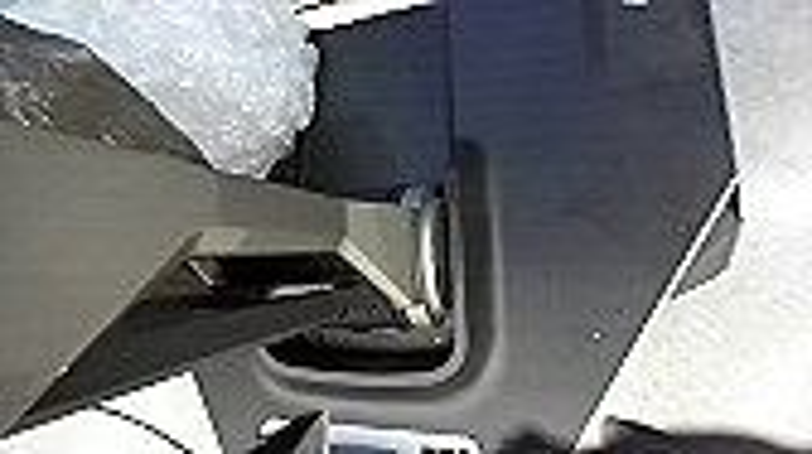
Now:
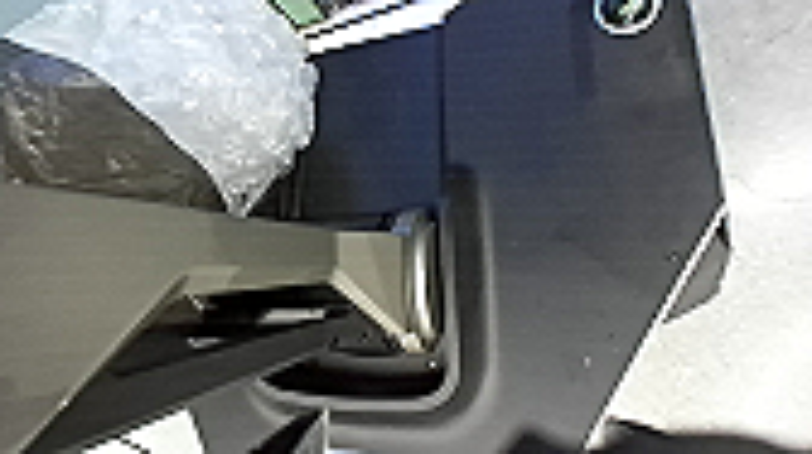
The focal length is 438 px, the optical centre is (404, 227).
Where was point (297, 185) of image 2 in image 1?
[302, 165]
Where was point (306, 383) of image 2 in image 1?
[315, 359]
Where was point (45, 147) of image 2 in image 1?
[41, 122]
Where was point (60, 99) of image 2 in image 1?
[54, 74]
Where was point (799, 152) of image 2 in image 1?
out of view
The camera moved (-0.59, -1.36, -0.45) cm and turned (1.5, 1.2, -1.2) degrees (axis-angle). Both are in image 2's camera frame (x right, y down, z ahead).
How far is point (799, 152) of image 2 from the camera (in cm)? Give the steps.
Match in image 1: out of view, so can't triangulate
Depth by eye: about 56.8 cm
